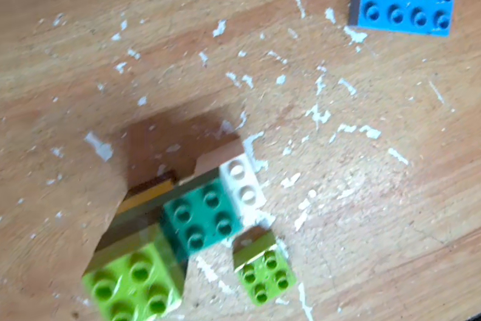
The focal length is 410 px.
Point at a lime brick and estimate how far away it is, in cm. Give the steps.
Position in the image: (261, 262)
Endpoints: (249, 245), (277, 296)
Size in pixels = √((277 − 249)² + (296 − 245)²) = 58 px
True size ≈ 3.7 cm
Distance from the camera = focal length × true size ÷ size in pixels = 410 × 3.7 ÷ 58 = 26.2 cm
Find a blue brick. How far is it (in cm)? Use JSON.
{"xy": [395, 4], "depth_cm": 25.7}
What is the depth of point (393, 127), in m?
0.291
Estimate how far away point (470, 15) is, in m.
0.288
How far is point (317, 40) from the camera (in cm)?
27.0
